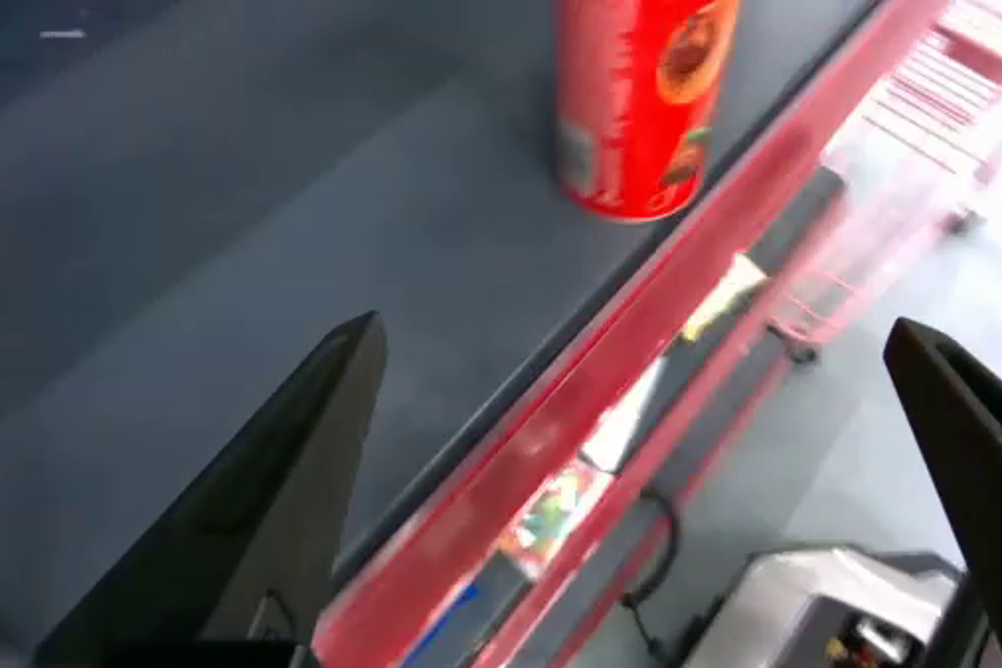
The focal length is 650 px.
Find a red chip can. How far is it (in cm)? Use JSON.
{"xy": [643, 48], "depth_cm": 22.0}
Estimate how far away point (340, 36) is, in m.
0.34
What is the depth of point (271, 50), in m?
0.34
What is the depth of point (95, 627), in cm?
6.6
